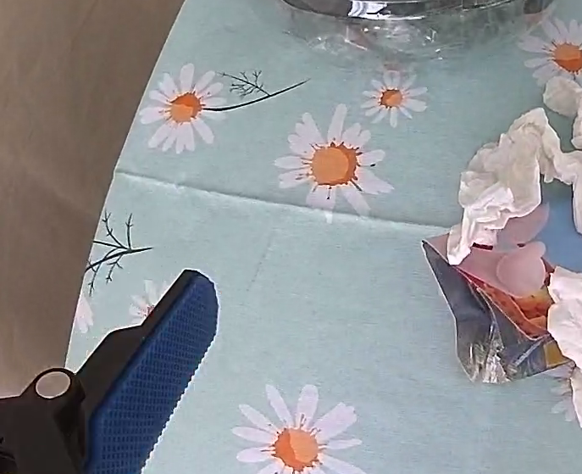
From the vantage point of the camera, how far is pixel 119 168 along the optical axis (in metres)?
0.321

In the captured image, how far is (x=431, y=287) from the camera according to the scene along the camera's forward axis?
0.258 meters

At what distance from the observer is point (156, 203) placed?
307mm

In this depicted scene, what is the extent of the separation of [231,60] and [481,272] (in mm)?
206

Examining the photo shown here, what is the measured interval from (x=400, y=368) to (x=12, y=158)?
0.417 m

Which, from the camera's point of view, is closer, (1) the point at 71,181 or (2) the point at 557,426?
(2) the point at 557,426

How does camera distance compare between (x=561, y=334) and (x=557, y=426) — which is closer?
(x=561, y=334)

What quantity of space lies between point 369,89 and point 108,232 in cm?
18.2

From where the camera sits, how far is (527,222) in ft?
0.787

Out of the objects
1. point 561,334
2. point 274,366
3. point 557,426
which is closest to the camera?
point 561,334

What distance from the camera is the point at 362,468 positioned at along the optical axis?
0.797 feet

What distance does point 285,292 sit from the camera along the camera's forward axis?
27.6cm

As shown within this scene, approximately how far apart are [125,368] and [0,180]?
1.494 ft

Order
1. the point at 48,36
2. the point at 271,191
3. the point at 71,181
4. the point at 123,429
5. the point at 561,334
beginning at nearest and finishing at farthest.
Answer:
the point at 123,429 → the point at 561,334 → the point at 271,191 → the point at 48,36 → the point at 71,181

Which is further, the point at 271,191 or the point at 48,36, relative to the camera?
the point at 48,36

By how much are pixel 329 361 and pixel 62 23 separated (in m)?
0.444

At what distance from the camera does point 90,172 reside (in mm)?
594

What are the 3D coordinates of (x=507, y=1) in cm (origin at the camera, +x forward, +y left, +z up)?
(21.6, -10.2, 11.2)

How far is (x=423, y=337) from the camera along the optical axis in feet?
0.828

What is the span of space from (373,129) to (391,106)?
0.018m

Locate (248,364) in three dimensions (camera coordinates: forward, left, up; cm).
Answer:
(27.0, 2.4, -6.7)

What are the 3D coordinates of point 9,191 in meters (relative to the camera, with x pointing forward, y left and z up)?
(0.471, 0.286, 0.029)

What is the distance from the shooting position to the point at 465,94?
0.920 feet
